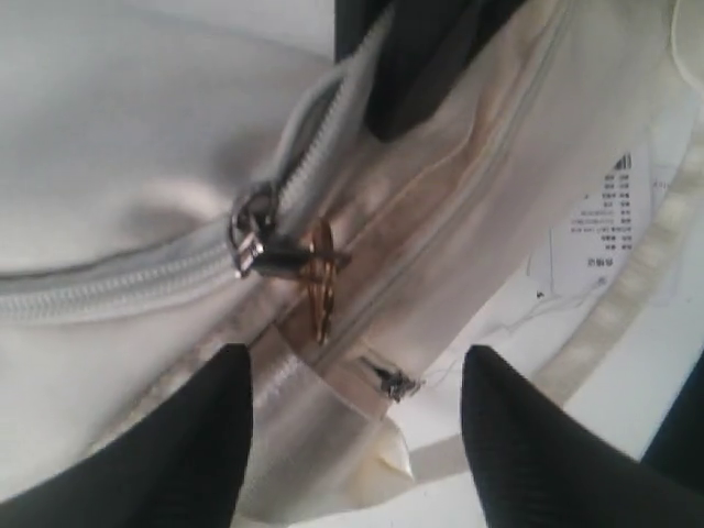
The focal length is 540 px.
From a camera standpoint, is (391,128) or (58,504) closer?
(58,504)

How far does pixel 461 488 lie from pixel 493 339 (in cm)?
7.7

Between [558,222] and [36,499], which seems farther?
[558,222]

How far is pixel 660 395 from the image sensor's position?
265mm

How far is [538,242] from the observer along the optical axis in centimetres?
27.9

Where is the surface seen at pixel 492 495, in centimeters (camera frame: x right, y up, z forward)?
(2.5, -4.6, 9.8)

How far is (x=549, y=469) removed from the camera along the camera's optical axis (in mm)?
73

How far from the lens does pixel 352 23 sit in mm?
108

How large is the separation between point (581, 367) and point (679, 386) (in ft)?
0.148

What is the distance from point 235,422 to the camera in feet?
0.335

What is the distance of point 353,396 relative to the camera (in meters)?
0.162

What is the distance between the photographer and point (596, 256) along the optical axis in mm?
278

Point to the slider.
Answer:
(256, 238)

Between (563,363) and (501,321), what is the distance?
0.036m

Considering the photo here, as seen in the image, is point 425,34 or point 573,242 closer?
point 425,34

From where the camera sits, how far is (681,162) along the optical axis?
278mm

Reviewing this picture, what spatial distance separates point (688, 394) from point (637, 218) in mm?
88

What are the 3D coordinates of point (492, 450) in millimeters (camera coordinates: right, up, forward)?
(25, -37, 97)
